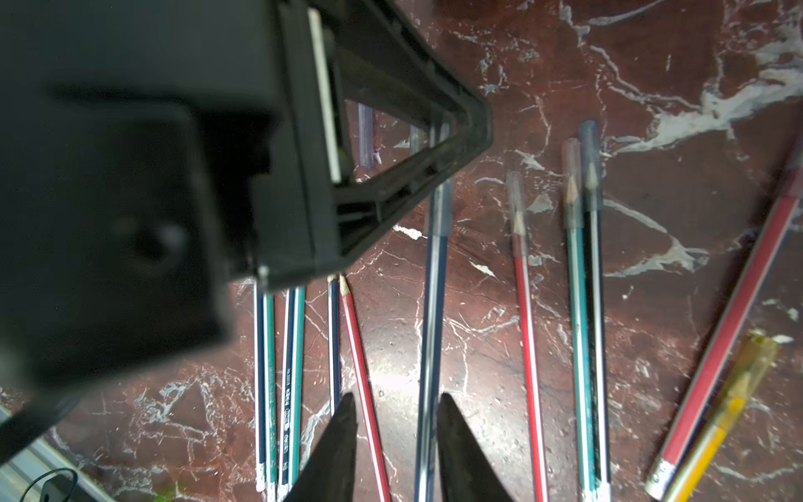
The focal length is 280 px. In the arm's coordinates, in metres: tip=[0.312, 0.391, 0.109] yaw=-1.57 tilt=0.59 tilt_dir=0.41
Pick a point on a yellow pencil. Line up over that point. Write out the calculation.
Yellow pencil: pixel (717, 427)
Spot straight below the gripper: (432, 340)
Error right in the image: about 0.143 m
Error up in the image: about -0.028 m
Image right, in the arm's axes = (cos(yaw), sin(yaw)) = (cos(-1.57), sin(-1.57)) = (0.001, -1.000)
Image up, in the arm's axes = (-sin(yaw), cos(yaw)) = (1.000, 0.001)
Move = error right * image right + error up * image up = 0.143 * (0.001, -1.000) + (-0.028) * (1.000, 0.001) = (-0.028, -0.143) m
Goal = tip + move = (0.312, 0.391) + (-0.028, -0.143) = (0.284, 0.248) m
Length of the move = sqrt((-0.028)^2 + (-0.143)^2) = 0.146 m
Lined up already (within 0.02 m)? 0.146 >= 0.02, so no
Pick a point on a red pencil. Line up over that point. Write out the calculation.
Red pencil: pixel (361, 370)
Spot straight below the gripper: (432, 340)
Error right in the image: about -0.049 m
Error up in the image: about -0.021 m
Image right, in the arm's axes = (cos(yaw), sin(yaw)) = (cos(-1.57), sin(-1.57)) = (0.001, -1.000)
Image up, in the arm's axes = (-sin(yaw), cos(yaw)) = (1.000, 0.001)
Move = error right * image right + error up * image up = -0.049 * (0.001, -1.000) + (-0.021) * (1.000, 0.001) = (-0.021, 0.049) m
Goal = tip + move = (0.312, 0.391) + (-0.021, 0.049) = (0.291, 0.440) m
Length of the move = sqrt((-0.021)^2 + 0.049^2) = 0.053 m
Lined up already (within 0.02 m)? 0.053 >= 0.02, so no
